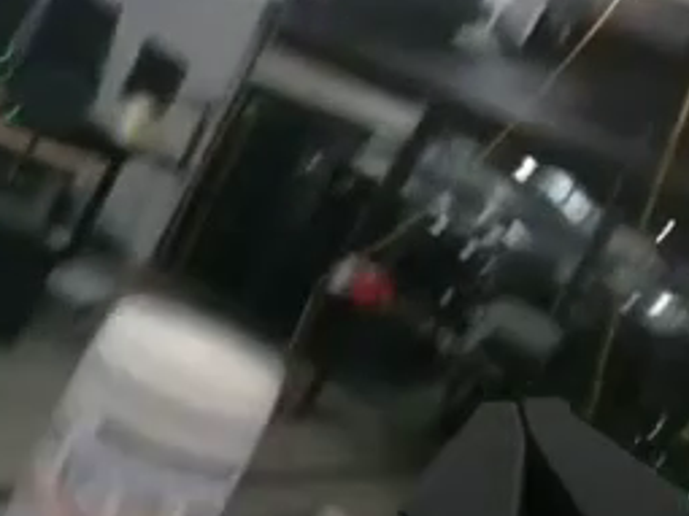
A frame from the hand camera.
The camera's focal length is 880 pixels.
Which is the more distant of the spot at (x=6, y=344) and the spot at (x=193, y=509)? the spot at (x=6, y=344)
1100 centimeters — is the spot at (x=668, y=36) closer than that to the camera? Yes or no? yes
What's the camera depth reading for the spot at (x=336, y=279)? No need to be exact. 479 centimeters
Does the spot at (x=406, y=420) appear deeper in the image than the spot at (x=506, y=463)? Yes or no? yes
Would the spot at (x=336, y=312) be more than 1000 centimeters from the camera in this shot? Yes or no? no
